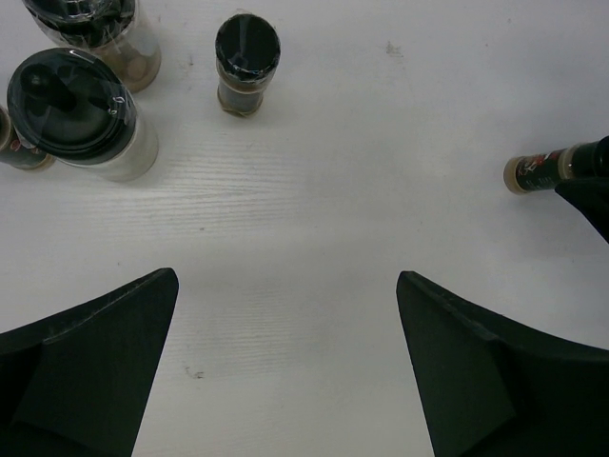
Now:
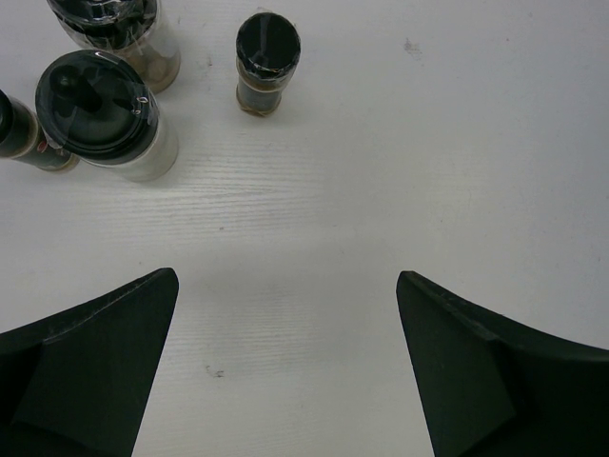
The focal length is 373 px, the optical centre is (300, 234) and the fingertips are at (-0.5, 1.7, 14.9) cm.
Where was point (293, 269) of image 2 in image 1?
[275, 270]
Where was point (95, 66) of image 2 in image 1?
[70, 64]
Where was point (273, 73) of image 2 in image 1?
[253, 75]
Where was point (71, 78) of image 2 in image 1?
[43, 77]
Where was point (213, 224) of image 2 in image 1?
[193, 224]
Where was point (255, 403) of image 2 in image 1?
[235, 404]
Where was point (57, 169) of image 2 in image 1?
[32, 168]
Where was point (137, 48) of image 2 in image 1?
[114, 46]
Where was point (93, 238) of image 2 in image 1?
[70, 238]
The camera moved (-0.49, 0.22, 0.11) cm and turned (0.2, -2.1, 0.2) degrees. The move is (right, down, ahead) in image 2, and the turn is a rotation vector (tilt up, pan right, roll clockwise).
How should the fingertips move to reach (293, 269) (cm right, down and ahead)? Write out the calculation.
Match in image 1: (275, 270)
Lens distortion: small
Without the rotation = (275, 270) rotated by (-0.2, 2.1, -0.2) degrees = (289, 271)
Parallax in x = 289 − 293 = -4 px, too small to triangulate
Depth by eye ≈ 34.0 cm
Right of the camera = (x − centre x) × depth ÷ focal length = (293 − 300) × 34.0 ÷ 373 = -0.6 cm
Down from the camera = (y − centre y) × depth ÷ focal length = (269 − 234) × 34.0 ÷ 373 = 3.2 cm
From the fingertips = (right, down, depth) − fingertips = (-0.6, 3.2, 34.0) − (-0.5, 1.7, 14.9) = (-0.1, 1.5, 19.1) cm
Would the fingertips close on that exact spot? no
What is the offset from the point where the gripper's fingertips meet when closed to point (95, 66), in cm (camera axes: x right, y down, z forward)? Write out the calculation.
Match in image 1: (70, 64)
Lens distortion: small
Without the rotation = (70, 64) rotated by (-0.2, 2.1, -0.2) degrees = (88, 70)
Parallax in x = 88 − 95 = -7 px, too small to triangulate
Depth by eye ≈ 20.7 cm
Right of the camera ≈ -11.5 cm
Down from the camera ≈ -9.5 cm
From the fingertips = (right, down, depth) − fingertips = (-11.5, -9.5, 20.7) − (-0.5, 1.7, 14.9) = (-11.0, -11.2, 5.8) cm
Would the fingertips close on that exact spot? no
